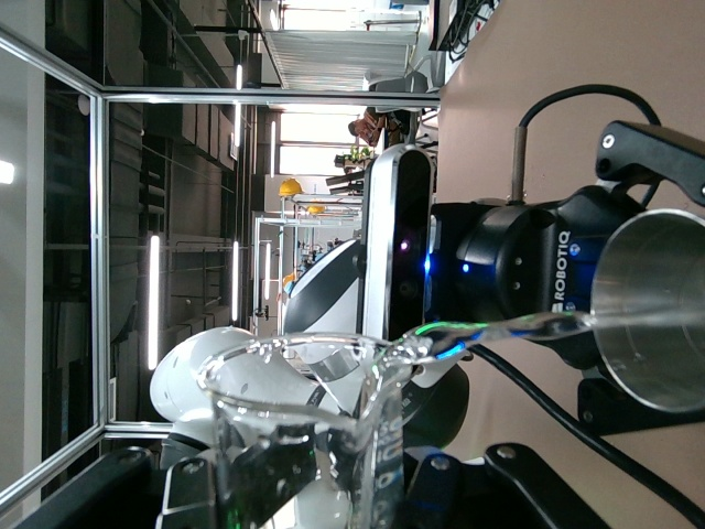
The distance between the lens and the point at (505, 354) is 83.4 centimeters.
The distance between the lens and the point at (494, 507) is 9.4 centimeters.
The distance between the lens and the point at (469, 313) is 27.1 centimeters.
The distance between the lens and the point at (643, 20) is 46.3 centimeters.
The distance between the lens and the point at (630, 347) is 13.6 centimeters.
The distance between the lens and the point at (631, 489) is 46.1 centimeters.
